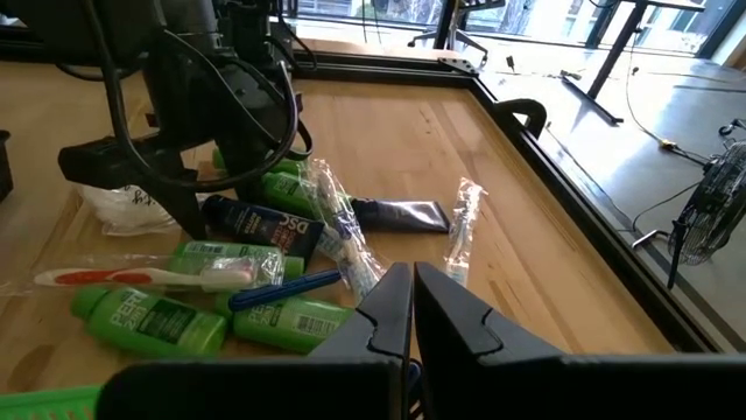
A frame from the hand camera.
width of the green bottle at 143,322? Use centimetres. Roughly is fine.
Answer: Roughly 4 cm.
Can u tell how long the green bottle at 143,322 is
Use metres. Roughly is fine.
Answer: Around 0.11 m long.
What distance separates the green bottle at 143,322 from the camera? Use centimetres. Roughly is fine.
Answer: About 24 cm.
